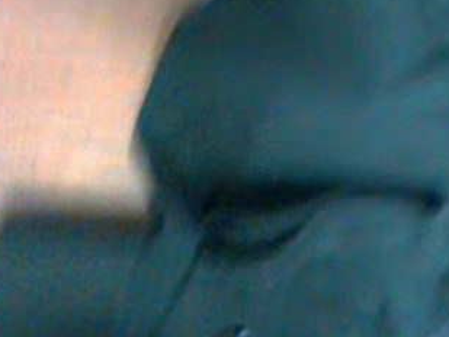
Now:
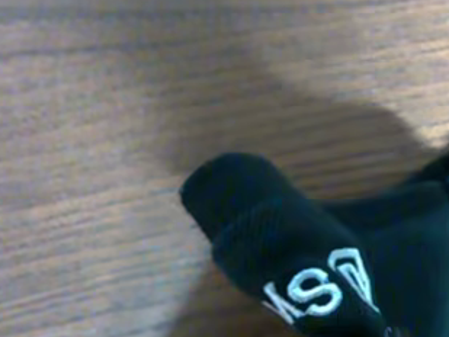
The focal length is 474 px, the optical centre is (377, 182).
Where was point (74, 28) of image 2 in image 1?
out of view
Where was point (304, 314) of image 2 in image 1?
moved
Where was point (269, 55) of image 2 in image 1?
out of view
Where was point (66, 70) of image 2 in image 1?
out of view
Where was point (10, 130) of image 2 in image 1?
out of view
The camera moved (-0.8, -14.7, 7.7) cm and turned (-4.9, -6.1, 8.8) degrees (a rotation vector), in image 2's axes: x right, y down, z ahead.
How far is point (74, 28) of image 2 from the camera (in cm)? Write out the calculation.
Match in image 1: out of view, so can't triangulate
Depth ≈ 17.8 cm
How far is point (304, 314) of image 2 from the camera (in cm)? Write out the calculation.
Match in image 1: it moved, so can't triangulate
Depth ≈ 9.3 cm
